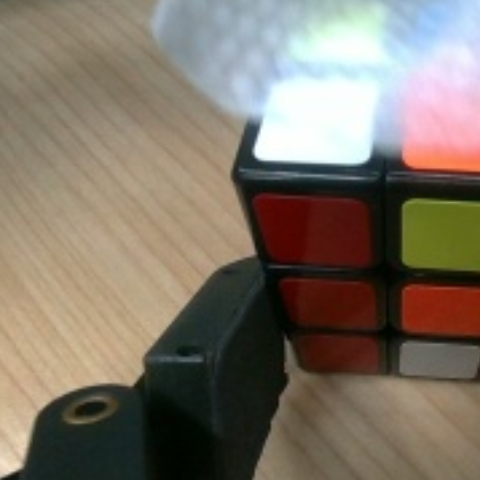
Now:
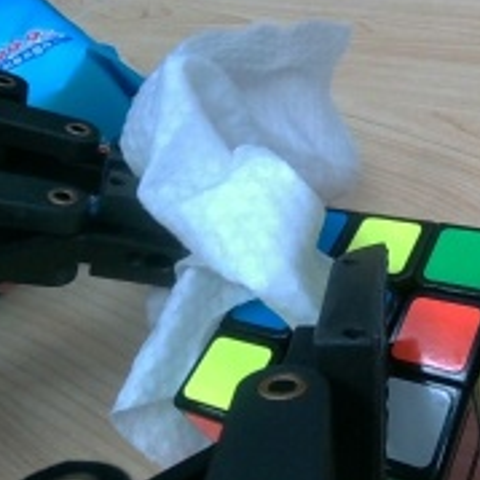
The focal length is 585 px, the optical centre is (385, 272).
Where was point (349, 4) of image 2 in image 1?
out of view
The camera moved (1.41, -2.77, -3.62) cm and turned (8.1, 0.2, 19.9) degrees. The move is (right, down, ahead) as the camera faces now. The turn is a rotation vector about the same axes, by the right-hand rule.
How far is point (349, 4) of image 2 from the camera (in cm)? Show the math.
Match in image 1: out of view, so can't triangulate
Estimated depth ≈ 33.0 cm
